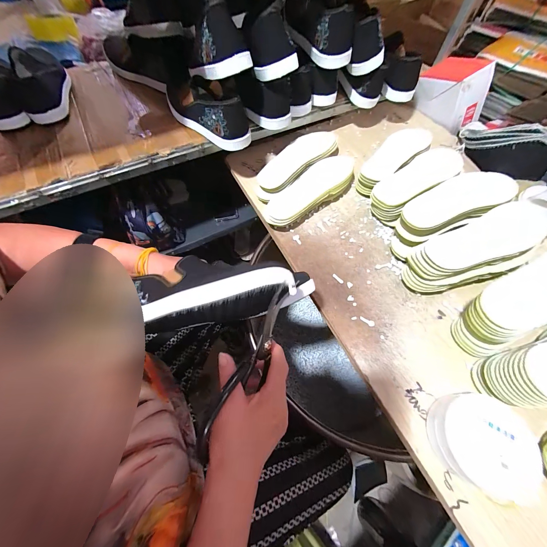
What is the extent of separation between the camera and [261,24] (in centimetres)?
42.7

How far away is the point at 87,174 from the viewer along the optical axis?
0.45 metres

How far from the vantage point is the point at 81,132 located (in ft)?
1.71

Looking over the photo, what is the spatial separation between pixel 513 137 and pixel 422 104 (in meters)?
0.27

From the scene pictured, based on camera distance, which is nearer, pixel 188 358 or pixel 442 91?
pixel 188 358

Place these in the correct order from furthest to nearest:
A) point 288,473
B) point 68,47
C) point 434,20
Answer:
point 434,20 → point 68,47 → point 288,473

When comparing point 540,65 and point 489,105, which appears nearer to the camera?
point 540,65

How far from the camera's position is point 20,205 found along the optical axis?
43.0cm

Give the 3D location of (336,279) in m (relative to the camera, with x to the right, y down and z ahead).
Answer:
(0.120, 0.011, 0.449)

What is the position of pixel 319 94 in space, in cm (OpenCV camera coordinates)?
(11.0, -42.6, 55.8)

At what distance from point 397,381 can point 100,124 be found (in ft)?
2.63

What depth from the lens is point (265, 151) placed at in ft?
2.08

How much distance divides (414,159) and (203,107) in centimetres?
46.3

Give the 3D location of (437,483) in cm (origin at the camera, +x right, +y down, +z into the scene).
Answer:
(21.4, 27.4, 30.6)

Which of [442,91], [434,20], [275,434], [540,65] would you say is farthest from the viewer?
[434,20]

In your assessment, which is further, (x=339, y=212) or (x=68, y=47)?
(x=68, y=47)

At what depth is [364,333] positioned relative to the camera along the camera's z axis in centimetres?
39.8

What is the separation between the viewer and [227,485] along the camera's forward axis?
20.5 centimetres

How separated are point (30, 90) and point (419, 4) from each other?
2.26m

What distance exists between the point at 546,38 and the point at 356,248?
1.34 meters

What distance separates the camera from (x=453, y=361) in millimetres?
375

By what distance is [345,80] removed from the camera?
550mm

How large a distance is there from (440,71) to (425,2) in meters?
1.57
